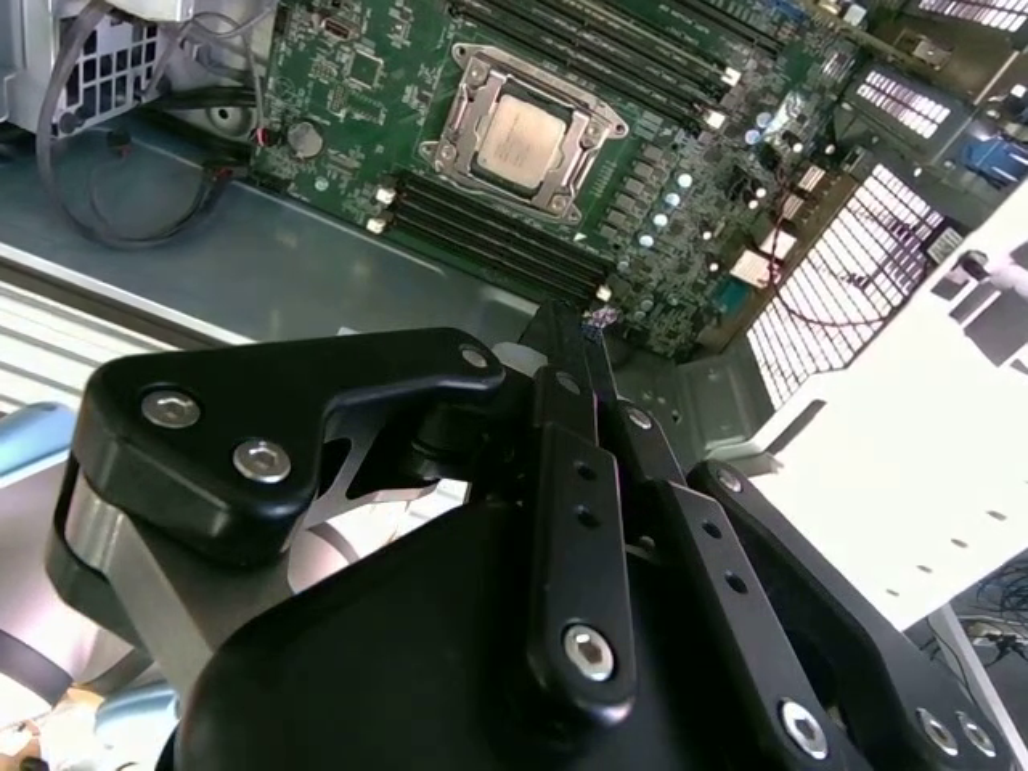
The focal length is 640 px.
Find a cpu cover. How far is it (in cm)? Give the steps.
Pixel: (463, 118)
Edges: (491, 196), (548, 72)
Size in pixels = sqrt((548 - 491)^2 + (196 - 72)^2) = 136 px
Actual size ≈ 7.4 cm
Depth = focal length * actual size / size in pixels = 640 * 7.4 / 136 = 34.8 cm
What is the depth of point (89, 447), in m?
0.07
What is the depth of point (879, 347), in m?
0.25
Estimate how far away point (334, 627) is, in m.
0.06
